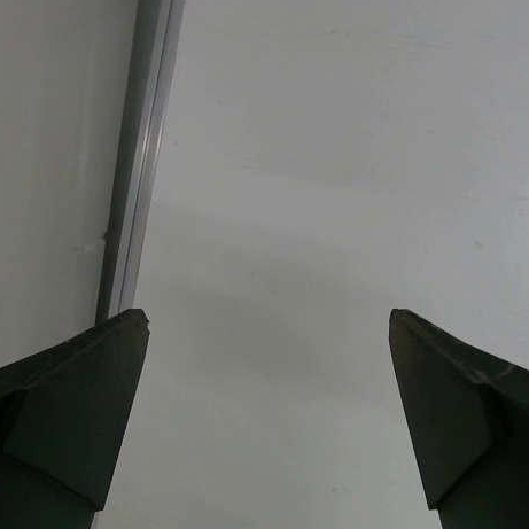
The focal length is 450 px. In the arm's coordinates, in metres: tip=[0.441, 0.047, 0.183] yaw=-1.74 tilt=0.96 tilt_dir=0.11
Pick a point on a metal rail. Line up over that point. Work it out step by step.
Metal rail: at (135, 160)
Where the gripper would land: (363, 296)
Offset right in the image ≈ -0.212 m
Offset up in the image ≈ 0.121 m
Image right, in the arm's axes = (cos(yaw), sin(yaw)) = (cos(-1.74), sin(-1.74)) = (-0.168, -0.986)
Image up, in the arm's axes = (-sin(yaw), cos(yaw)) = (0.986, -0.168)
Move = offset right · image right + offset up · image up = -0.212 · (-0.168, -0.986) + 0.121 · (0.986, -0.168) = (0.155, 0.189) m
Target = tip + move = (0.441, 0.047) + (0.155, 0.189) = (0.596, 0.236) m
Distance to move = √(0.155² + 0.189²) = 0.244 m
Already lined up (within 0.02 m)? 0.244 ≥ 0.02, so no
